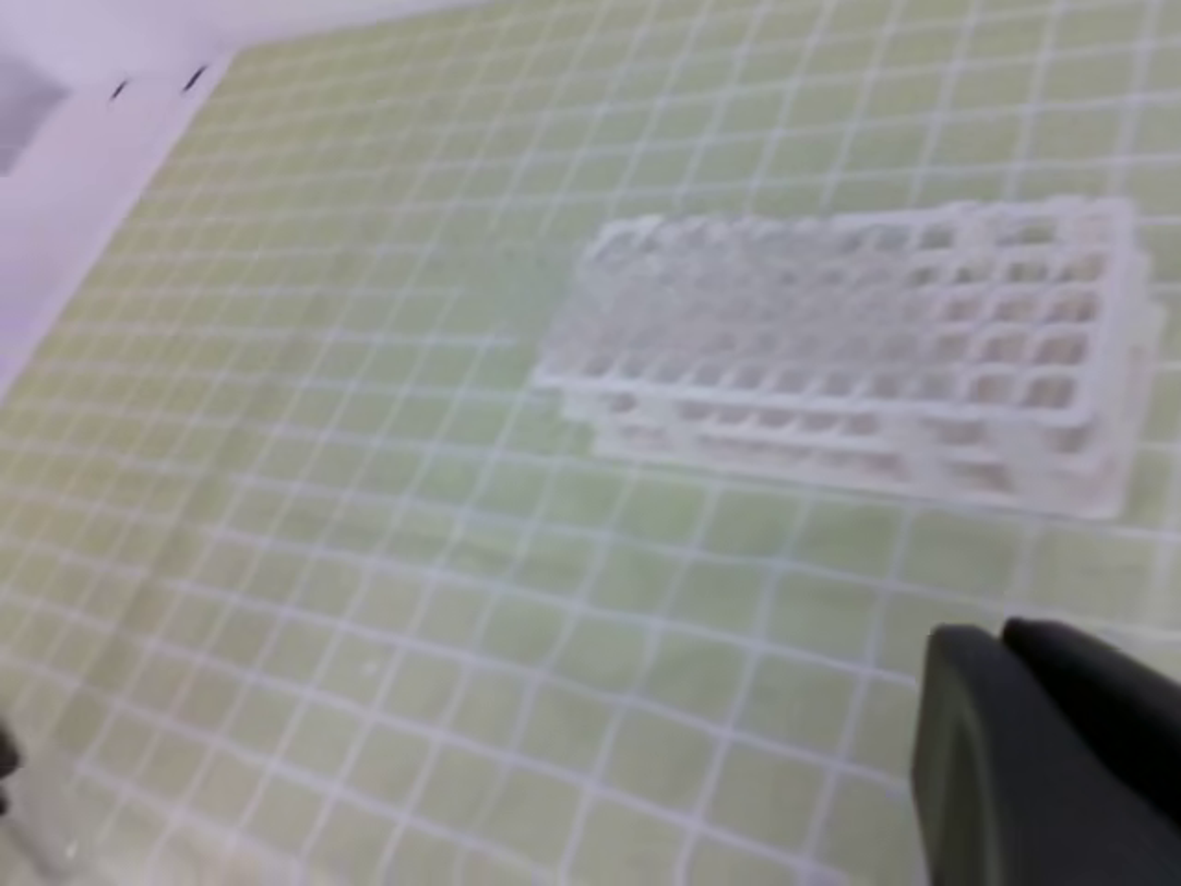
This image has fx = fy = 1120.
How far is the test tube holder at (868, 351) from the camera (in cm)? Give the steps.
Actual size ≈ 25.7 cm
Opposite edges: (567, 290), (1153, 365)
Apparent size = sqrt((1153 - 567)^2 + (365 - 290)^2) = 591 px
Distance = focal length * actual size / apparent size = 1120 * 25.7 / 591 = 48.7 cm
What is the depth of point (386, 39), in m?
0.949
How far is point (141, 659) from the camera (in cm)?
65.5
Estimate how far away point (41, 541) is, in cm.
77.6
